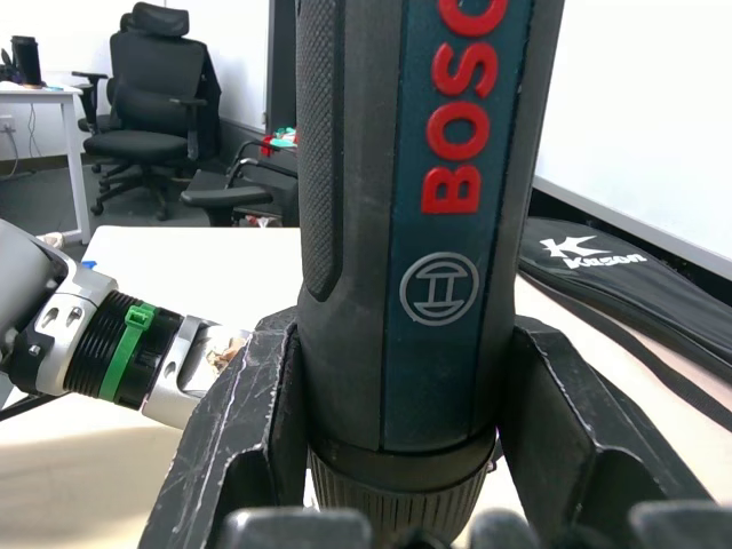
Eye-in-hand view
range to pixel (406, 26) (cm): 5.5
pixel (508, 427) distance from viewpoint (cm): 8.0
pixel (371, 397) depth from viewpoint (cm): 7.0
camera depth of pixel (492, 165) (cm): 6.0
measured depth of pixel (30, 470) (cm): 26.6
spatial distance pixel (371, 397) to pixel (89, 294) (cm): 20.8
pixel (97, 384) depth value (cm): 22.6
